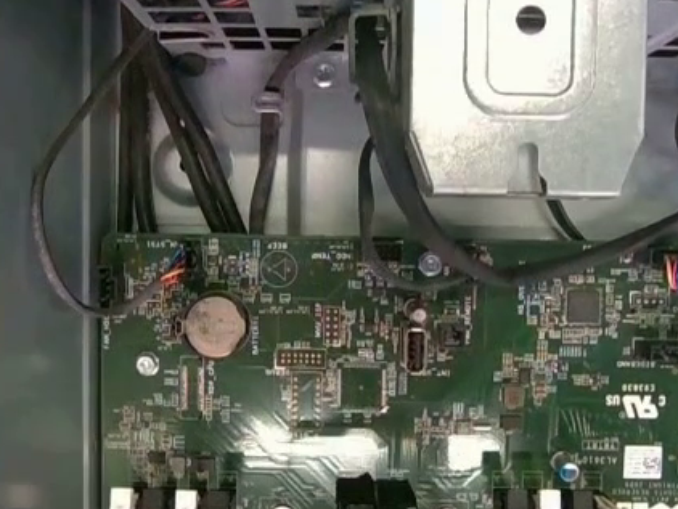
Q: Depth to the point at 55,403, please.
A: Close to 18.8 centimeters.
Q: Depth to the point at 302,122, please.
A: Close to 22.7 centimeters.
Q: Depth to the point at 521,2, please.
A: Close to 13.0 centimeters.
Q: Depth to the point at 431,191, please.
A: Close to 13.2 centimeters.
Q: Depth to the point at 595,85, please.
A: Close to 13.0 centimeters.
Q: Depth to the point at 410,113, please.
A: Close to 13.1 centimeters.
